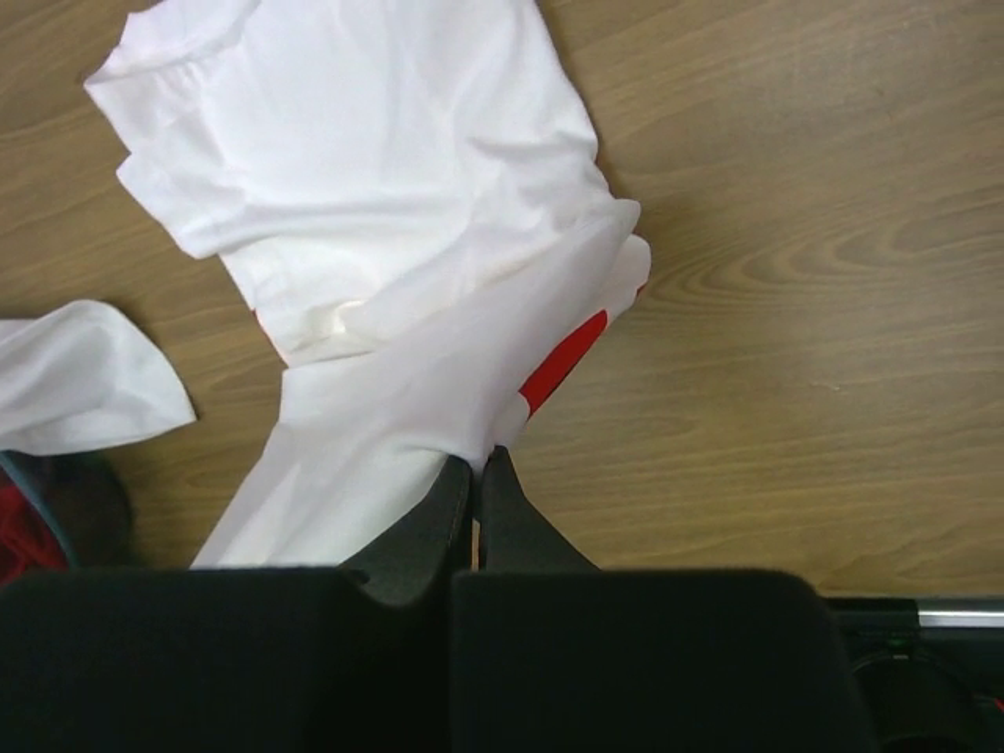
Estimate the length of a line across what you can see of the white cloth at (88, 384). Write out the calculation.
True span ~ 10.8 cm
Edges: (75, 302), (99, 447)
Apparent span = sqrt((99 - 75)**2 + (447 - 302)**2) = 147 px
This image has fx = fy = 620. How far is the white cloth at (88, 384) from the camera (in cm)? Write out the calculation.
Distance from the camera = focal length * true span / apparent span = 620 * 10.8 / 147 = 45.6 cm
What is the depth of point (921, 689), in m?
0.31
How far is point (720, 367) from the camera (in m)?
0.32
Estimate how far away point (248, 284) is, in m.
0.39
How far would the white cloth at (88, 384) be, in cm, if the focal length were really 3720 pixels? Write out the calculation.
Distance from the camera = focal length * true span / apparent span = 3720 * 10.8 / 147 = 273.3 cm
